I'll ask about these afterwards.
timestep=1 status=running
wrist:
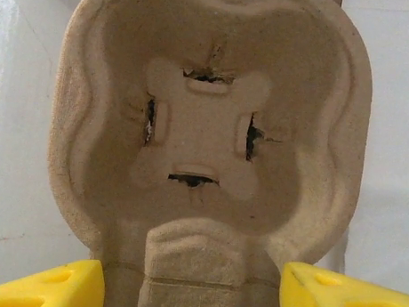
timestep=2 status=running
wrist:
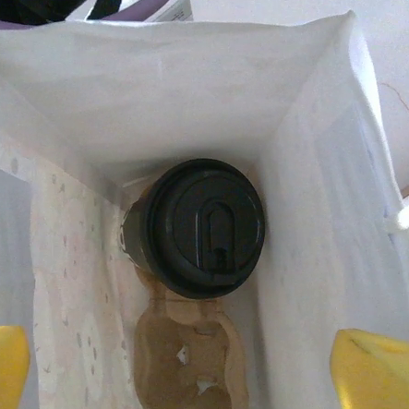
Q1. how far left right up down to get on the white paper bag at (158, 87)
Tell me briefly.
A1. I'd say 8 mm left and 54 mm up.

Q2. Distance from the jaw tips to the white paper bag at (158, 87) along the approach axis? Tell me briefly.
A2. Still 75 mm.

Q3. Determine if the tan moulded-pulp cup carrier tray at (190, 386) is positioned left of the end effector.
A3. No

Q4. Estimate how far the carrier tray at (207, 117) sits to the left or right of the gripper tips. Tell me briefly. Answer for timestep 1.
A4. Just about 7 mm right.

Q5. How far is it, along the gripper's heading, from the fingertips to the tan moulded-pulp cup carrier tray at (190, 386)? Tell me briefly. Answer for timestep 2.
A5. It's 152 mm.

